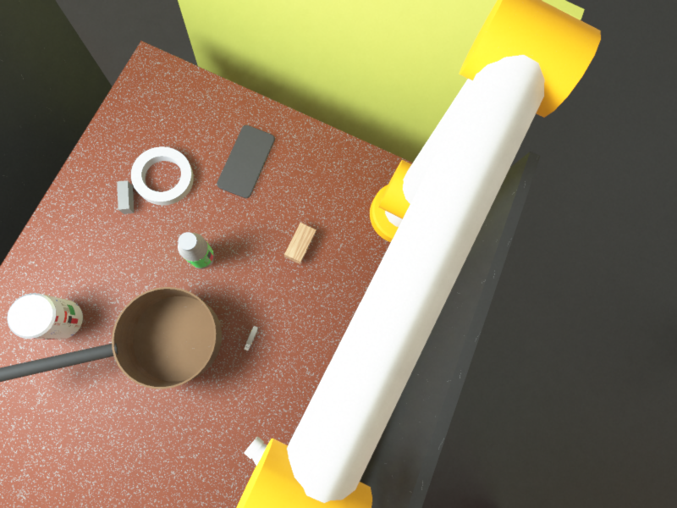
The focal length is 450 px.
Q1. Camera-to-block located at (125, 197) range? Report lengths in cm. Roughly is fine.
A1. 87 cm.

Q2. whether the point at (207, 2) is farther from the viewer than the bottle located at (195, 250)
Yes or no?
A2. Yes.

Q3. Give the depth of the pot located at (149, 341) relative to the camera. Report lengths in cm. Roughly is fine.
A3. 85 cm.

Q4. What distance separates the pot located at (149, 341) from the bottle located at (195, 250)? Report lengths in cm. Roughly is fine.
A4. 21 cm.

